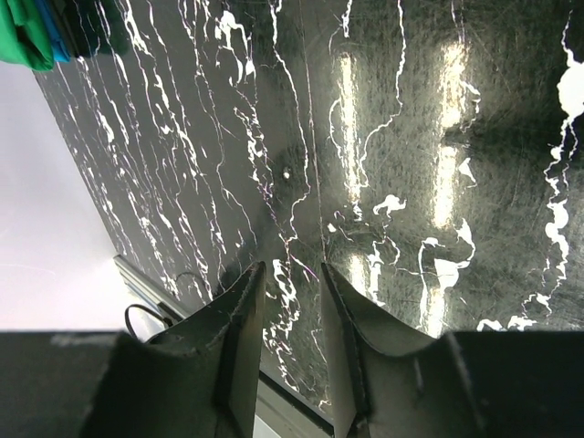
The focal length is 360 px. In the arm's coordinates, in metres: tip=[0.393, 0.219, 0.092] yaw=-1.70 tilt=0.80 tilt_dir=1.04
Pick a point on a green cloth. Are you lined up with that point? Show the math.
Green cloth: pixel (25, 43)
Spot straight below the gripper: (393, 197)
Error right in the image: about -0.396 m
Error up in the image: about 0.054 m
Image right, in the arm's axes = (cos(yaw), sin(yaw)) = (cos(-1.70), sin(-1.70)) = (-0.129, -0.992)
Image up, in the arm's axes = (-sin(yaw), cos(yaw)) = (0.992, -0.129)
Move = error right * image right + error up * image up = -0.396 * (-0.129, -0.992) + 0.054 * (0.992, -0.129) = (0.105, 0.386) m
Target = tip + move = (0.393, 0.219) + (0.105, 0.386) = (0.498, 0.605) m
Length of the move = sqrt(0.105^2 + 0.386^2) = 0.400 m
Lined up (within 0.02 m)? 0.400 >= 0.02, so no
